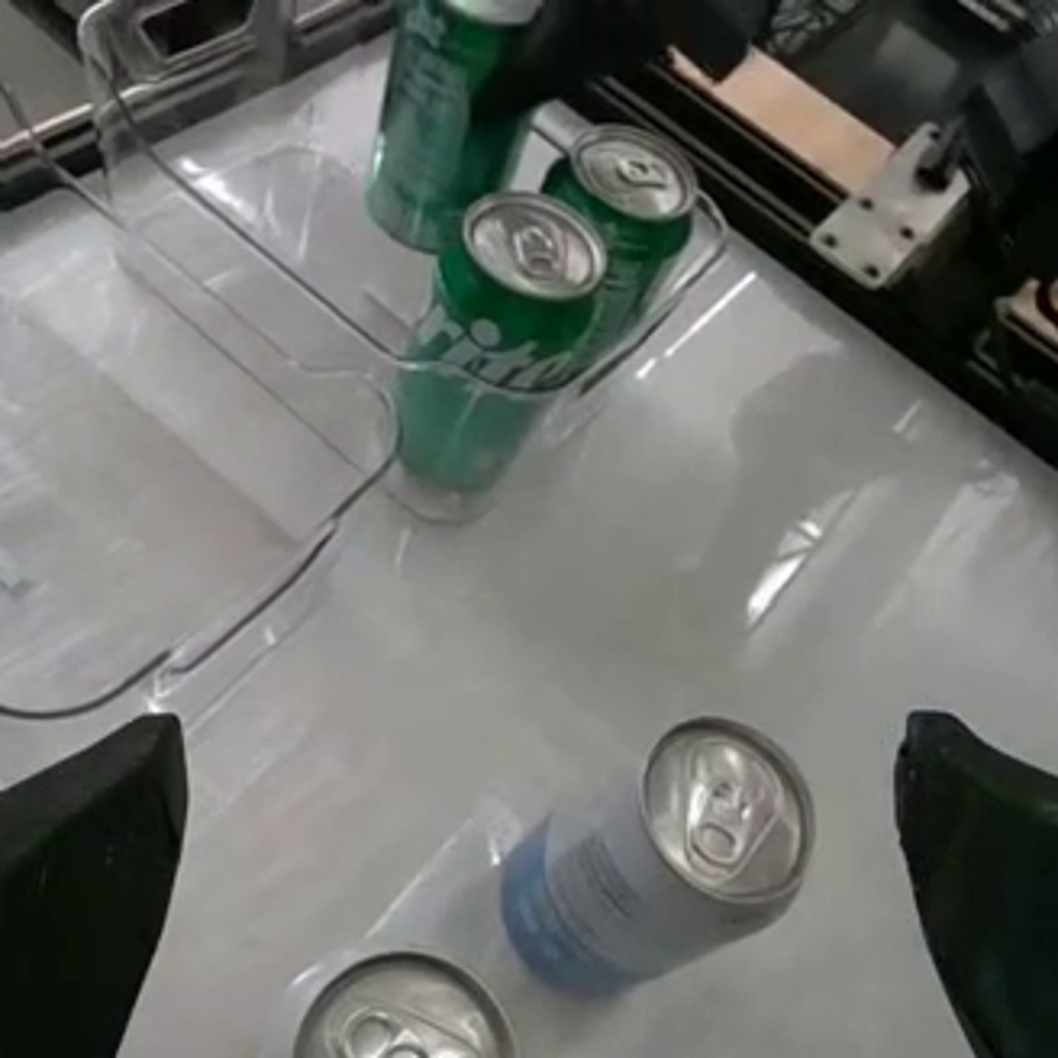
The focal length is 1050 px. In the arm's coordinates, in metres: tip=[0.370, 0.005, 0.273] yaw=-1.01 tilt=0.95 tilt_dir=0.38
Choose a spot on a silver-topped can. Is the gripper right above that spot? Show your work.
Silver-topped can: pixel (653, 872)
Going straight down, the gripper lands at: (330, 1039)
Gap right in the image ~ 0.086 m
Gap up in the image ~ 0.047 m
Image right, in the arm's axes = (cos(yaw), sin(yaw)) = (cos(-1.01), sin(-1.01)) = (0.532, -0.847)
Image up, in the arm's axes = (-sin(yaw), cos(yaw)) = (0.847, 0.532)
Move = gap right * image right + gap up * image up = 0.086 * (0.532, -0.847) + 0.047 * (0.847, 0.532) = (0.086, -0.048) m
New position = tip + move = (0.370, 0.005) + (0.086, -0.048) = (0.456, -0.043) m
Distance to move = sqrt(0.086**2 + (-0.048)**2) = 0.098 m
Lined up (within 0.02 m)? 0.098 >= 0.02, so no
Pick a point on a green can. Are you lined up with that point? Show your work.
Green can: pixel (446, 156)
Going straight down, the gripper lands at: (330, 1039)
Gap right in the image ~ 0.027 m
Gap up in the image ~ 0.338 m
Image right, in the arm's axes = (cos(yaw), sin(yaw)) = (cos(-1.01), sin(-1.01)) = (0.532, -0.847)
Image up, in the arm's axes = (-sin(yaw), cos(yaw)) = (0.847, 0.532)
Move = gap right * image right + gap up * image up = 0.027 * (0.532, -0.847) + 0.338 * (0.847, 0.532) = (0.301, 0.157) m
New position = tip + move = (0.370, 0.005) + (0.301, 0.157) = (0.671, 0.162) m
Distance to move = sqrt(0.301**2 + 0.157**2) = 0.339 m
Lined up (within 0.02 m)? 0.339 >= 0.02, so no
